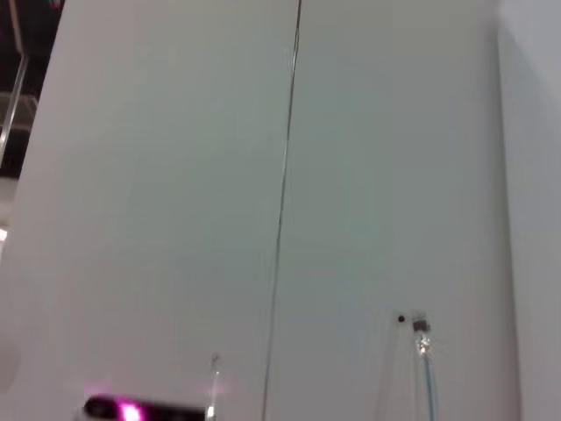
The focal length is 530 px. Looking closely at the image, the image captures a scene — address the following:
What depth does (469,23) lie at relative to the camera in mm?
1046

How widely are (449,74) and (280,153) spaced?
364 mm

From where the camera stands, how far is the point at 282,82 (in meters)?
0.950

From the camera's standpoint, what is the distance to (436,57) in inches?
39.81

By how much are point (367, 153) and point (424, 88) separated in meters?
0.177

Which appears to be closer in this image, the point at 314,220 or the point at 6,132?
the point at 314,220

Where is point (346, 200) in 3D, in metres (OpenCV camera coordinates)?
(0.104, -0.020, 0.911)

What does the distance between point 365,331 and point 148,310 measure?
34.3 cm

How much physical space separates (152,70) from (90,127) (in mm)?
145

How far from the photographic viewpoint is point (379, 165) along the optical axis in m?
0.937

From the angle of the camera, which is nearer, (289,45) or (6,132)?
(289,45)

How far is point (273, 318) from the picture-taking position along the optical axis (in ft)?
2.751

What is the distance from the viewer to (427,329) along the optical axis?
0.877 m

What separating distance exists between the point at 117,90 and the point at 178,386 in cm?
48.7

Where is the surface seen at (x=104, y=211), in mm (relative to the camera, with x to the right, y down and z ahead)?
(-285, 0, 838)

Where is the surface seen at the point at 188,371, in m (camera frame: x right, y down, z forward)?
(-0.147, 0.238, 0.796)

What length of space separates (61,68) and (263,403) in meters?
0.626

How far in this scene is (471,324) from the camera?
885mm

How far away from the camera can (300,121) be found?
3.067ft

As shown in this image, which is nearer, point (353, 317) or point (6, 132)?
point (353, 317)

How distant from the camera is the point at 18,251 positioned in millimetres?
798
